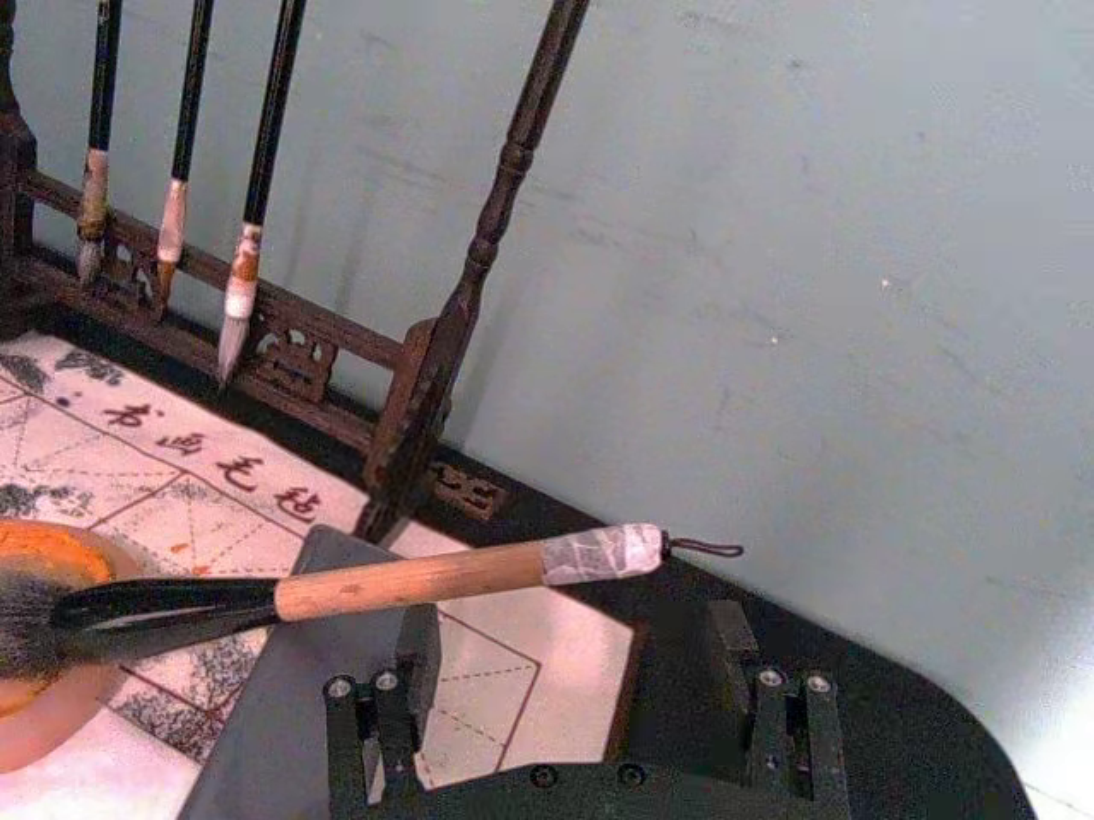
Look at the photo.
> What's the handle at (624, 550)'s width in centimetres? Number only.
1.2
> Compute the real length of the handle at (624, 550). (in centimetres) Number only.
11.3
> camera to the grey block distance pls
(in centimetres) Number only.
17.5
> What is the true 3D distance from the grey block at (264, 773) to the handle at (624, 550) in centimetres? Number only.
11.2
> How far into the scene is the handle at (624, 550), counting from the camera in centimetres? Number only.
18.3
